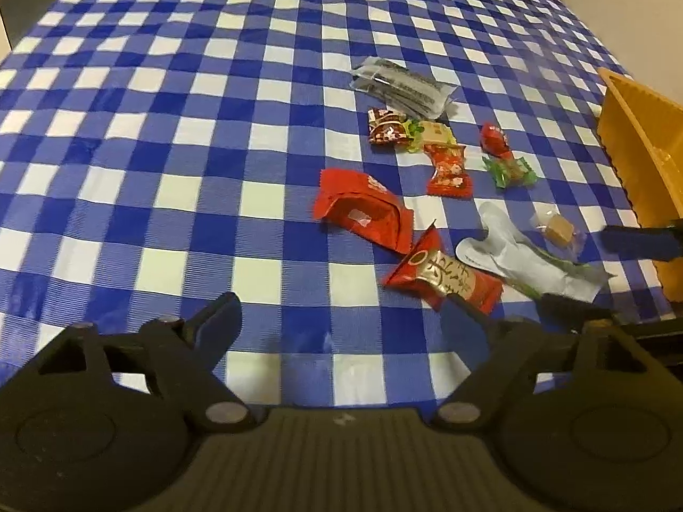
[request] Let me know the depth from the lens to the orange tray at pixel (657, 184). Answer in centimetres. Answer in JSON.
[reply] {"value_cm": 27.4}
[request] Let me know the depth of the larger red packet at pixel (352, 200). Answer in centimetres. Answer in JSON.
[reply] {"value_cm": 23.9}
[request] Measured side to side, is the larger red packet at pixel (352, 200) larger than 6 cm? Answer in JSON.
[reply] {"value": false}
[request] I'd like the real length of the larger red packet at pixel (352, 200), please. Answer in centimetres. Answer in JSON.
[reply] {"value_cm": 6.6}
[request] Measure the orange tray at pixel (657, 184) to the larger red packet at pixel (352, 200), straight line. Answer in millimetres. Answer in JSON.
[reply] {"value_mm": 279}
